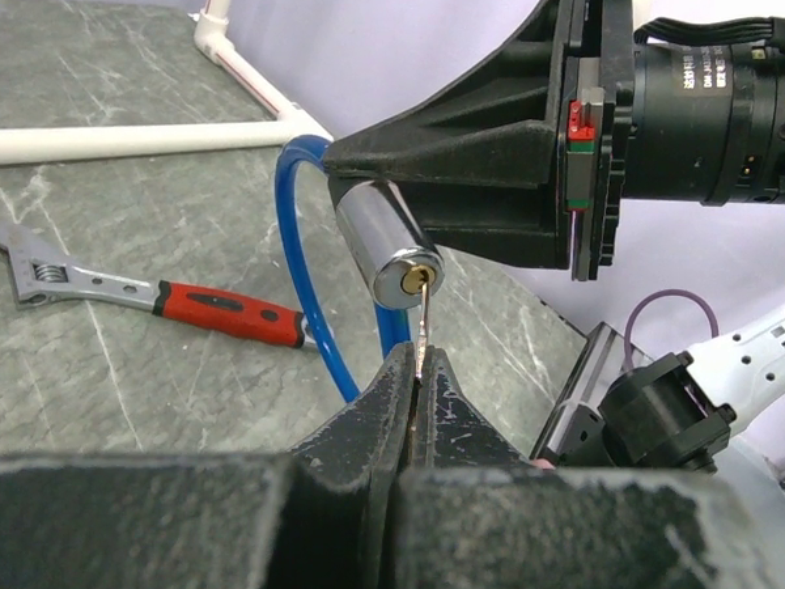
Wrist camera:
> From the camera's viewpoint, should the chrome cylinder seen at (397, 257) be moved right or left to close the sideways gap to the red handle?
Left
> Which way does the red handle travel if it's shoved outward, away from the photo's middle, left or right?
Left
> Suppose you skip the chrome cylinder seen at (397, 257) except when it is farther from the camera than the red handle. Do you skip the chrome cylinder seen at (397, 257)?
Yes
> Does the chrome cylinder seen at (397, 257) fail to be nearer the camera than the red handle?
No
